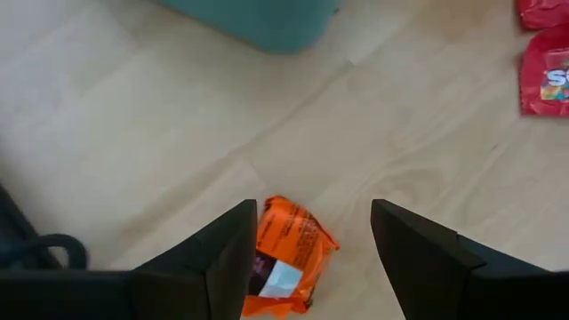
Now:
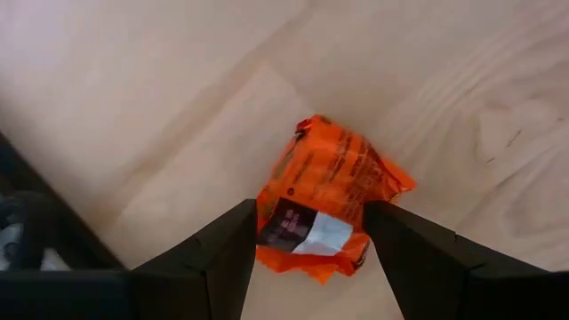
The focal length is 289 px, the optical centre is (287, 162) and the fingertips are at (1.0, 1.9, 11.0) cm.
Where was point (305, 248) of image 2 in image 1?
[268, 290]
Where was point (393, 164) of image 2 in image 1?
[324, 228]
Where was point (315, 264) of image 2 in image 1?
[275, 305]
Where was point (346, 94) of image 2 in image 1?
[293, 183]
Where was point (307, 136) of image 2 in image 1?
[270, 208]
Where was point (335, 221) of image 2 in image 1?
[289, 267]
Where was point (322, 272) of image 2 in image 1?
[280, 312]
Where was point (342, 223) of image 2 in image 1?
[295, 269]
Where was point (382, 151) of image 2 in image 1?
[318, 219]
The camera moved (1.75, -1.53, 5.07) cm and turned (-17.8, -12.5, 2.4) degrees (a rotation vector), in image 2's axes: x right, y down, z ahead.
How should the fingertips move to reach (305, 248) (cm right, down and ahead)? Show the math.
Match in image 1: (268, 290)
Lens distortion: small
With the camera's turn undone = (268, 290) rotated by (17.8, 12.5, -2.4) degrees = (334, 193)
Shift in y = 193 - 248 = -55 px
Pixels from centre = 193 - 162 = 31 px
Depth = (focal length * move down - pixels from centre * move ahead) / shift = (289 * (-1.53) - 31 * 5.07) / (-55) = (-442.17 - 157.17) / (-55) = -599.34 / (-55) = 10.9 cm
Right of the camera = (x - centre x) * depth / focal length = (305 - 287) * 10.9 / 289 = 0.7 cm
Down from the camera = (y - centre y) * depth / focal length = (248 - 162) * 10.9 / 289 = 3.2 cm
From the fingertips = (right, down, depth) - fingertips = (0.7, 3.2, 10.9) - (1.0, 1.9, 11.0) = (-0.3, 1.3, -0.1) cm
Between the fingers? maybe
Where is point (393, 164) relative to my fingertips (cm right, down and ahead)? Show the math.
Match in image 1: (324, 228)
Lens distortion: small
With the camera's turn undone = (324, 228) rotated by (17.8, 12.5, -2.4) degrees = (391, 135)
Shift in y = 135 - 164 = -29 px
Pixels from centre = 135 - 162 = -27 px
Depth = (focal length * move down - pixels from centre * move ahead) / shift = (289 * (-1.53) - (-27) * 5.07) / (-29) = (-442.17 - (-136.89)) / (-29) = -305.28 / (-29) = 10.5 cm
Right of the camera = (x - centre x) * depth / focal length = (393 - 287) * 10.5 / 289 = 3.9 cm
Down from the camera = (y - centre y) * depth / focal length = (164 - 162) * 10.5 / 289 = 0.1 cm
From the fingertips = (right, down, depth) - fingertips = (3.9, 0.1, 10.5) - (1.0, 1.9, 11.0) = (2.9, -1.8, -0.5) cm
Between the fingers? no
